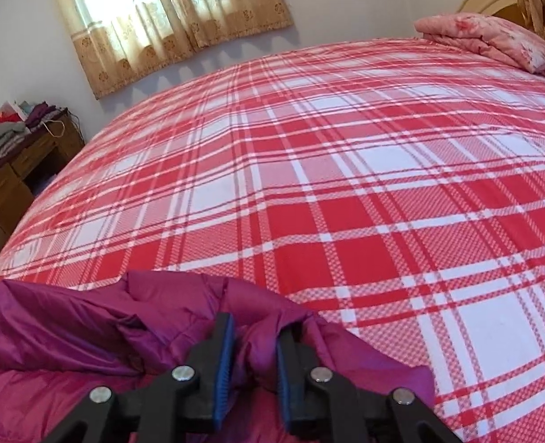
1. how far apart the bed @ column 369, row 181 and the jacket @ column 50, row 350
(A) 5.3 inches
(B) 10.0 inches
(B)
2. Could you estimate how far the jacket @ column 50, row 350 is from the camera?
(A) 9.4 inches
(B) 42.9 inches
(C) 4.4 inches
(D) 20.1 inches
(C)
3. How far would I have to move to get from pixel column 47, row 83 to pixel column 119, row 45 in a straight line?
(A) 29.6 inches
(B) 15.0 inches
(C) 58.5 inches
(A)
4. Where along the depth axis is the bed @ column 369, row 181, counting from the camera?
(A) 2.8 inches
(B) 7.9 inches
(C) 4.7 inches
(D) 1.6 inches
(B)
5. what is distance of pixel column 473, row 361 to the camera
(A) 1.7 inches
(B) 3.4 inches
(B)
